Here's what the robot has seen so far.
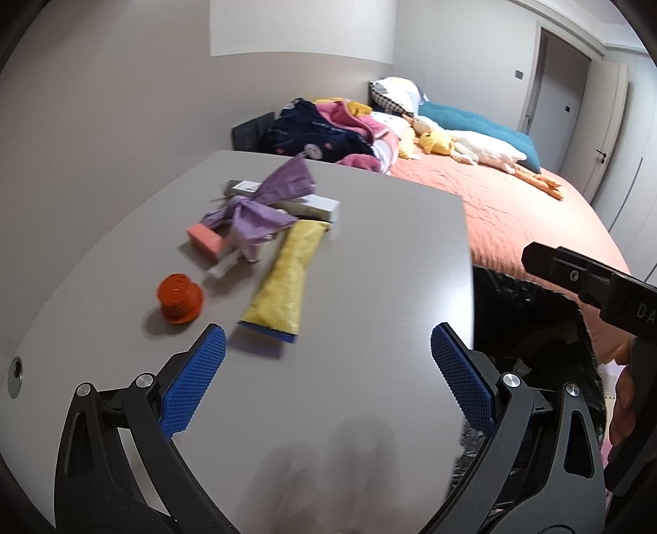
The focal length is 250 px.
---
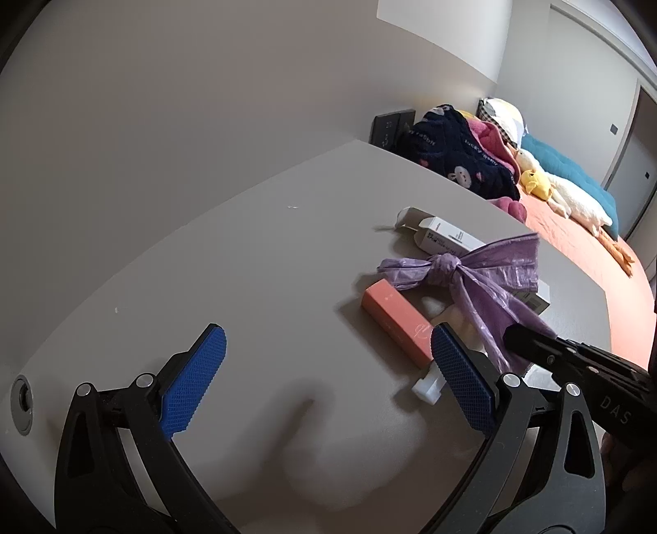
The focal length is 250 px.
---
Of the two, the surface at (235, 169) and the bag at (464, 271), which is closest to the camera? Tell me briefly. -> It looks like the bag at (464, 271) is nearer.
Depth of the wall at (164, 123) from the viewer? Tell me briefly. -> It's about 145 millimetres away.
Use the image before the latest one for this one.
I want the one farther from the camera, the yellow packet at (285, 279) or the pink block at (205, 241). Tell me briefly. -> The pink block, I'd say.
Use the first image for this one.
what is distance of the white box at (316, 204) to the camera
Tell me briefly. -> 280 millimetres or so.
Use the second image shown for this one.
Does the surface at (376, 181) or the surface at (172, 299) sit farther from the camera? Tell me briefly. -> The farther one is the surface at (376, 181).
